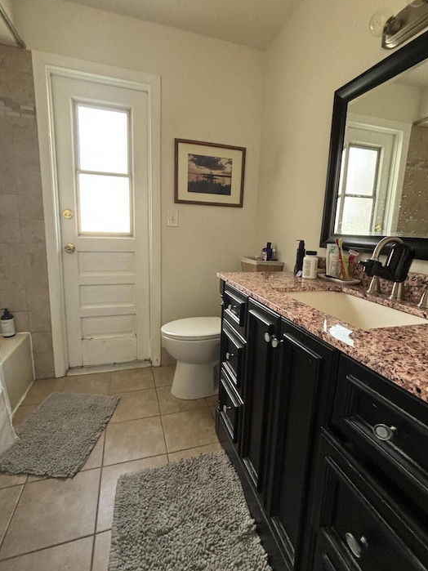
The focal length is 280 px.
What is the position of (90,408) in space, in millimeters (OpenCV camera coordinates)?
(-760, 749, 1759)

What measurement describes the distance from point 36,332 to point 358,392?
82.6 inches

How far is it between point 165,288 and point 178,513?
138 centimetres

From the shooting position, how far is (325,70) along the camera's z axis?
1402 mm

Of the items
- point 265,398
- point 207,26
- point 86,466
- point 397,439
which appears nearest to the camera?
point 397,439

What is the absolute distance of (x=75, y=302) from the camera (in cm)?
208

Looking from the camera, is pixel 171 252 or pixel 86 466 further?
pixel 171 252

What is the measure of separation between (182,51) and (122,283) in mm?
1693

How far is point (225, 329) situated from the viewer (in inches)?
55.7

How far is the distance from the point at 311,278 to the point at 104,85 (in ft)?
6.07

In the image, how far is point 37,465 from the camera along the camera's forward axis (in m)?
1.35

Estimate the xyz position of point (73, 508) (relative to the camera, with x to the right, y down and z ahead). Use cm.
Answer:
(-56, 90, 117)

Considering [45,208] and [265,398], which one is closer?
[265,398]

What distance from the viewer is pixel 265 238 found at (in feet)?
6.90

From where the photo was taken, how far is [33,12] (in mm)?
1632

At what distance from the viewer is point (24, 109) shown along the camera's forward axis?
172 cm

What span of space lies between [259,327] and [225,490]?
75 centimetres

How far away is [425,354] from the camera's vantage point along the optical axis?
558 mm

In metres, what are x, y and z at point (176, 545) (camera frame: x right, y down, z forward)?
(-0.13, 0.92, 1.02)

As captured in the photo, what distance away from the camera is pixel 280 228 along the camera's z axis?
6.23 ft

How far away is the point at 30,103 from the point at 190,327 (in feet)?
5.65

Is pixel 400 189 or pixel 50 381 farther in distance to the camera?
pixel 50 381

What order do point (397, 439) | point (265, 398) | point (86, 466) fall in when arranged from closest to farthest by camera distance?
point (397, 439) < point (265, 398) < point (86, 466)
